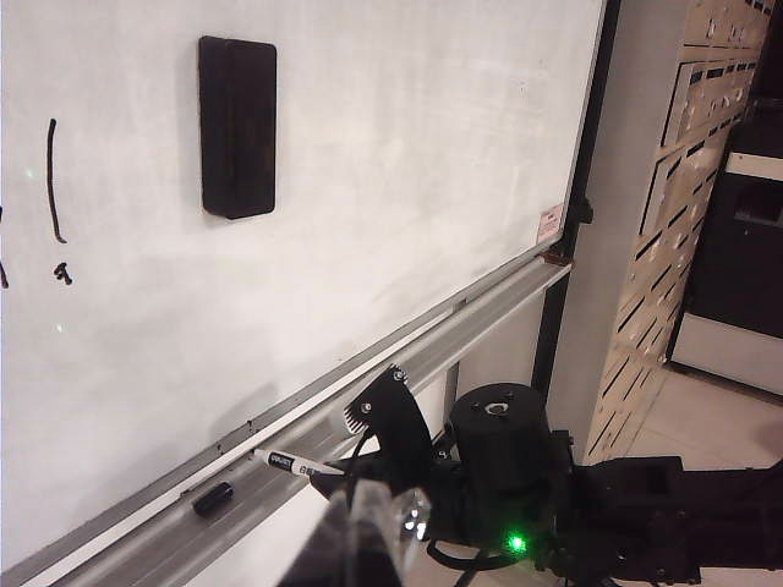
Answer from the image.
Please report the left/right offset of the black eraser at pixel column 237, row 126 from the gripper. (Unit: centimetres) Left 11.1 centimetres.
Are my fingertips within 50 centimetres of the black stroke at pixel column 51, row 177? Yep.
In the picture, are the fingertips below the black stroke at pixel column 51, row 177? Yep.
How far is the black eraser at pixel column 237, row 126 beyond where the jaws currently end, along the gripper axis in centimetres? Around 33.9 centimetres.
